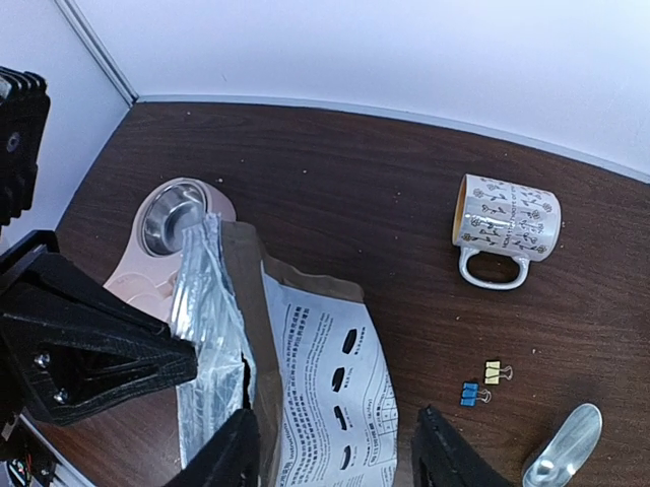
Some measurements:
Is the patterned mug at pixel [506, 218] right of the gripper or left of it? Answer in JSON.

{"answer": "right"}

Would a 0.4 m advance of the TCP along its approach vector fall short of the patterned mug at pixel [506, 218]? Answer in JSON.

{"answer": false}

